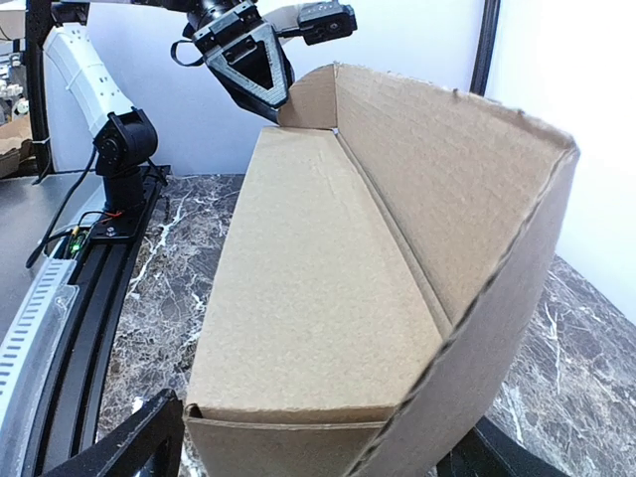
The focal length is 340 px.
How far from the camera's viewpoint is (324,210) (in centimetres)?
13.3

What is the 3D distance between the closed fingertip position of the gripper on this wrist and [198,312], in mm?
258

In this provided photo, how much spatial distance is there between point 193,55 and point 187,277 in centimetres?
45.1

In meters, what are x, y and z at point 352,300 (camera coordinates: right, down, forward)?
(0.011, 0.016, 0.087)

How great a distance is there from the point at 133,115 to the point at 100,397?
0.374 meters

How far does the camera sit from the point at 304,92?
0.849 feet

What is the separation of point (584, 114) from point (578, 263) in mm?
286

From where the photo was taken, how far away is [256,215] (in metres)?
0.129

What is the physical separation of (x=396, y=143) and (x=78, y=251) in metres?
0.429

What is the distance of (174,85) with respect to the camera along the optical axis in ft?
1.959

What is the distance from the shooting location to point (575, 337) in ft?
1.098

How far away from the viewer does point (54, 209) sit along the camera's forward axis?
0.462m

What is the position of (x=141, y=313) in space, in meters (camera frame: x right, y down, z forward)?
(-0.169, 0.075, 0.311)

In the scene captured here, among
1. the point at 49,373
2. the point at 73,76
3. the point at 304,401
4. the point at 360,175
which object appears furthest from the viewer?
the point at 73,76

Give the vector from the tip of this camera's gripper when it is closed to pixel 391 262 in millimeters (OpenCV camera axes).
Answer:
(25, -45, 8)

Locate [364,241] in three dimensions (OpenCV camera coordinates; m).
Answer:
(0.018, 0.001, 0.112)

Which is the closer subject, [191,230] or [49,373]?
[49,373]

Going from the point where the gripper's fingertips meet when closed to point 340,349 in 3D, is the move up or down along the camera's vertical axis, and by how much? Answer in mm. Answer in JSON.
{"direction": "up", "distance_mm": 28}

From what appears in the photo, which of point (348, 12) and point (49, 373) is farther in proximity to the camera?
point (348, 12)

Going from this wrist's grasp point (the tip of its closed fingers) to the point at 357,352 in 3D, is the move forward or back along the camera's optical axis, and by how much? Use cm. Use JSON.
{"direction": "back", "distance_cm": 2.2}

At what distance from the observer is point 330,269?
98 millimetres

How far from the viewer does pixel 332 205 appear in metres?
0.137

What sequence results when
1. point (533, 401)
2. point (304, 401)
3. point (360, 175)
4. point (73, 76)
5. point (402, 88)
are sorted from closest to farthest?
point (304, 401)
point (402, 88)
point (360, 175)
point (533, 401)
point (73, 76)

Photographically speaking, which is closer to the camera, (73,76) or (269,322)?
(269,322)

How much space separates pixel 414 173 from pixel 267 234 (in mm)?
53

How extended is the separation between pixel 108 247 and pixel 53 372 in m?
0.212

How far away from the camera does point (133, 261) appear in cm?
38.1
